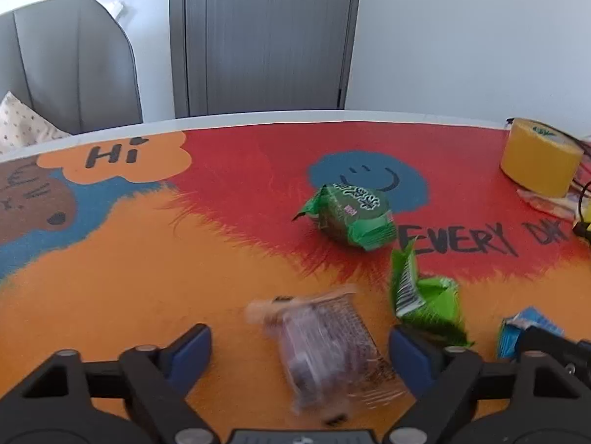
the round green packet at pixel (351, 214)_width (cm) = 3.3
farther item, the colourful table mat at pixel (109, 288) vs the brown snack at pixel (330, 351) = colourful table mat
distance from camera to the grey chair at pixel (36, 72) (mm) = 550
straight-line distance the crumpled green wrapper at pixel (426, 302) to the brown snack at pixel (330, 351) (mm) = 47
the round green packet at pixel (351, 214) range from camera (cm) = 18.9
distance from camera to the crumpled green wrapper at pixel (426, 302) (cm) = 14.7
